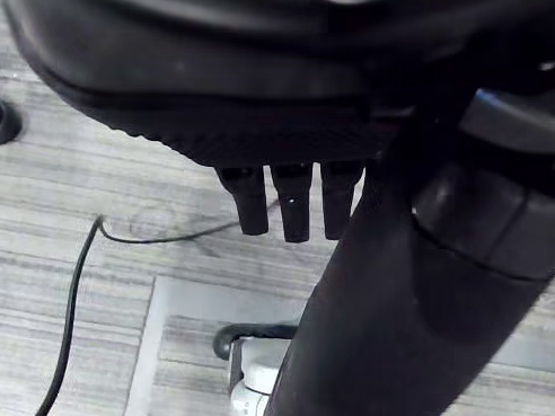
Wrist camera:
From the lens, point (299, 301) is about 24 inches away.
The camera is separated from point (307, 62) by 2 inches.
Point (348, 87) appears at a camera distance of 2 inches.
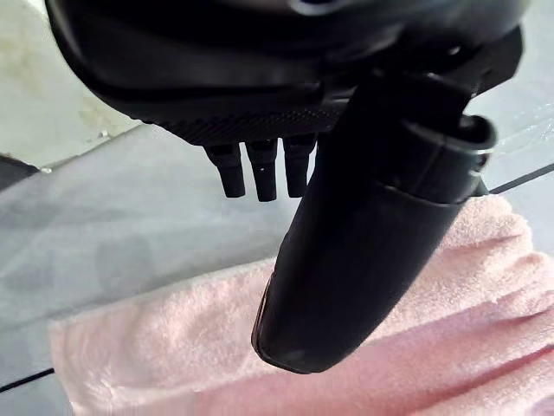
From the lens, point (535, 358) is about 9 inches away.
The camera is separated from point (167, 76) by 2 inches.
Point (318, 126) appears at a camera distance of 3 inches.
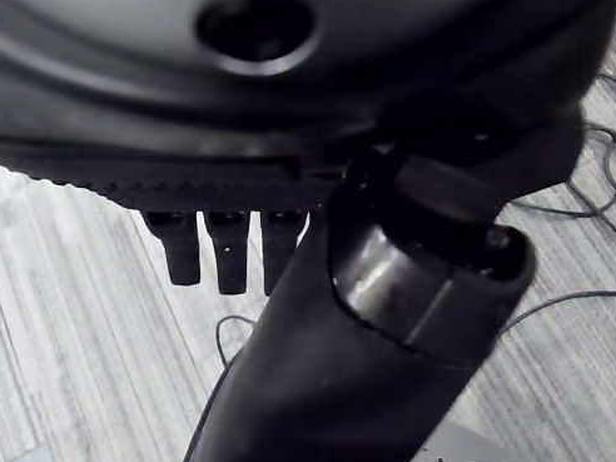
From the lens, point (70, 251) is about 28 inches away.
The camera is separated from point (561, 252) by 23 inches.
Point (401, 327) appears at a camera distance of 2 inches.
